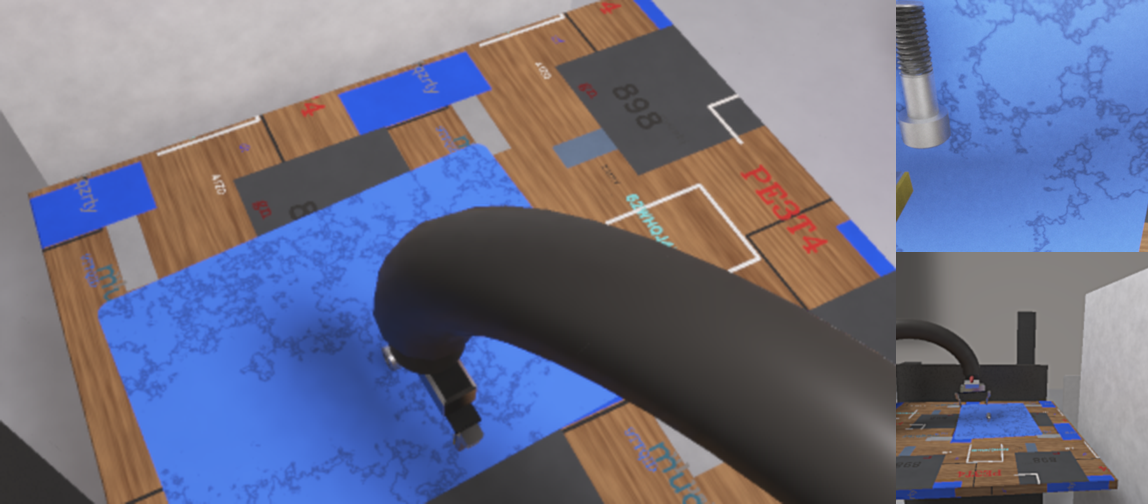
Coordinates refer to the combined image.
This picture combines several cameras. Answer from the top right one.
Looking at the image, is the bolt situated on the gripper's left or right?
Left.
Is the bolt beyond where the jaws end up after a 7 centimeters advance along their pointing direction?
No.
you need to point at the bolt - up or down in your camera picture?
Up.
